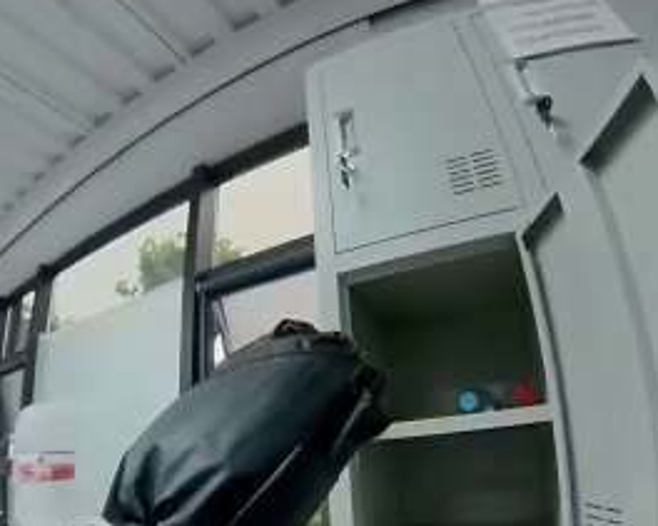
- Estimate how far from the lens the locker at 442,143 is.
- 21.6 inches.
